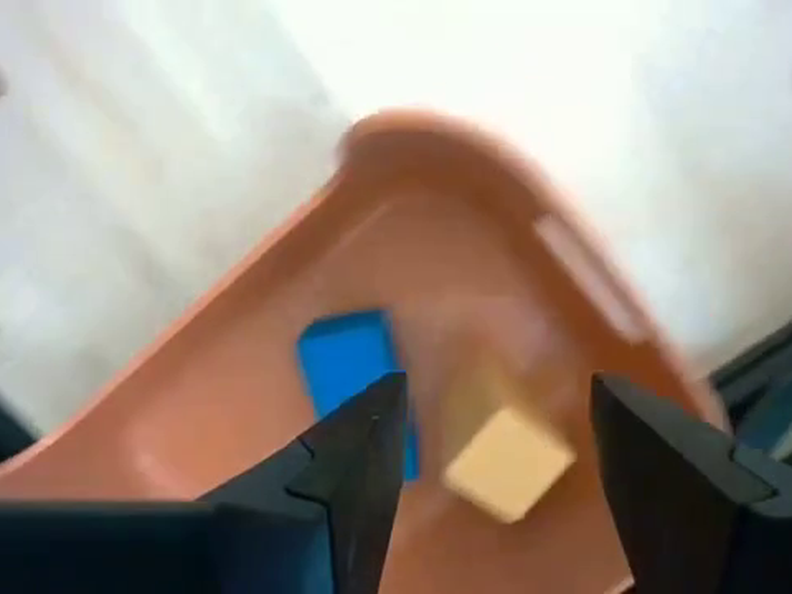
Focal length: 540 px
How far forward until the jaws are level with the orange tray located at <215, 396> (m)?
about 0.097 m
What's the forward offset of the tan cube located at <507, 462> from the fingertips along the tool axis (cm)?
about 4.4 cm
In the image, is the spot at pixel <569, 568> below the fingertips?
yes
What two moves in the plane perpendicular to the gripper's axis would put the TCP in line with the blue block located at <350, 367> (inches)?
left by 1.8 in, down by 1.3 in
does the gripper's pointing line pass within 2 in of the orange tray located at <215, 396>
no
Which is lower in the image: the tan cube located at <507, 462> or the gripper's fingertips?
the tan cube located at <507, 462>
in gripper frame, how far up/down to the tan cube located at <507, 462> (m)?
down by 0.051 m
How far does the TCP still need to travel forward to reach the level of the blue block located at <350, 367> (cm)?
about 7.4 cm
